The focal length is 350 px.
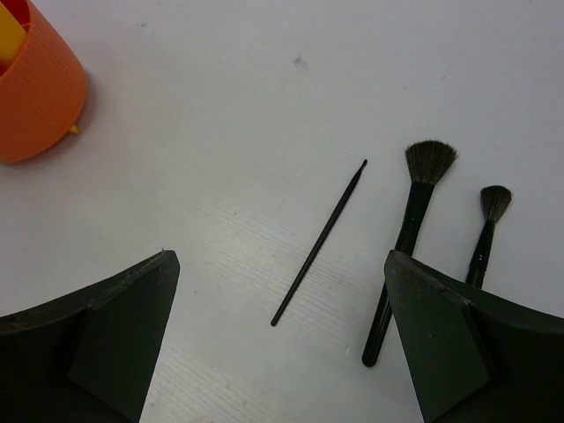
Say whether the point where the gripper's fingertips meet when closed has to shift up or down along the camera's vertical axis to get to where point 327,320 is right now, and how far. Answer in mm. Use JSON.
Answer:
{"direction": "down", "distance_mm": 64}

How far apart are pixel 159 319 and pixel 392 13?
376 mm

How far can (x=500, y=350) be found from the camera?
6.9 cm

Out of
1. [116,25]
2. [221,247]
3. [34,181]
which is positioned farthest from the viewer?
[116,25]

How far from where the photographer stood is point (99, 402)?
87 millimetres

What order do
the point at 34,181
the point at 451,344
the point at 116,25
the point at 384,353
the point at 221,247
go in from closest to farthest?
the point at 451,344
the point at 384,353
the point at 221,247
the point at 34,181
the point at 116,25

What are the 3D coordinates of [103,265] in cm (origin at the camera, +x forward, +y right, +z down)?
(30.1, -15.3, 4.9)

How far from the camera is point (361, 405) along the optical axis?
245 mm

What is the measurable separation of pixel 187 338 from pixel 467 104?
1.044ft

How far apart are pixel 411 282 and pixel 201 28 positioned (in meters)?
0.371

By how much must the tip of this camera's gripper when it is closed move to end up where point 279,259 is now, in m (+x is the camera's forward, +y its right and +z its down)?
(0.138, 0.001, 0.020)

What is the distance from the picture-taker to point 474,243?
274 mm

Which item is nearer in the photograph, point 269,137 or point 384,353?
point 384,353

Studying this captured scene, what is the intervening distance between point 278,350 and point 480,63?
321 millimetres

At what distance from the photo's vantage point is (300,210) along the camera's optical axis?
299 mm

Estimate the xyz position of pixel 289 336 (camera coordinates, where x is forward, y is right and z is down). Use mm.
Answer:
(266, 8, 97)

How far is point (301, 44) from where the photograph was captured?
359 mm

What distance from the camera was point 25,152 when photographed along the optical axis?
316 mm

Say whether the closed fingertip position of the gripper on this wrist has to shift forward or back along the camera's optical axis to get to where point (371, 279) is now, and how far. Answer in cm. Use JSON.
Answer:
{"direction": "forward", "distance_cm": 12.4}

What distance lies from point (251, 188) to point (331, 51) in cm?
16.7

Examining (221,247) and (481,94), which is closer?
(221,247)

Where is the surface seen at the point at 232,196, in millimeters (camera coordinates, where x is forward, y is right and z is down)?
(310, -42, -13)

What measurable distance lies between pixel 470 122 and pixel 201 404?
32.5 centimetres

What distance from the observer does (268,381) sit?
257 mm

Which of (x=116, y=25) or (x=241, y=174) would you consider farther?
(x=116, y=25)

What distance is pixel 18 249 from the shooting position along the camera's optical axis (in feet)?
1.035

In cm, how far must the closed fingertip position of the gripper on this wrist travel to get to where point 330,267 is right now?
14.0
